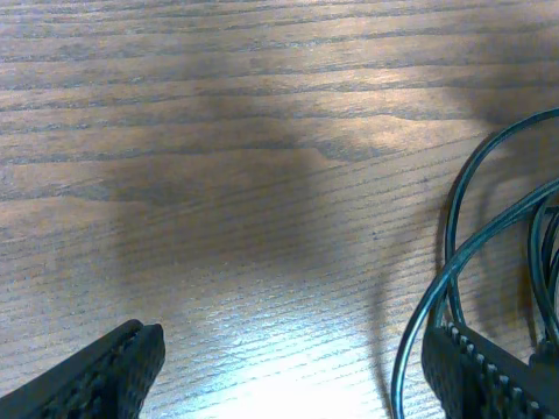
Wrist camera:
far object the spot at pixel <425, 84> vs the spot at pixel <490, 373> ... spot at pixel <425, 84>
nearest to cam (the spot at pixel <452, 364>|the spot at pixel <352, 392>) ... spot at pixel <452, 364>
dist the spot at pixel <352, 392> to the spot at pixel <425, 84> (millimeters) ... 155
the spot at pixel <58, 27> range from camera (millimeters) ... 172
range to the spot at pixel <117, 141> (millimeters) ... 168
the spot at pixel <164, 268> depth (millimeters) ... 162
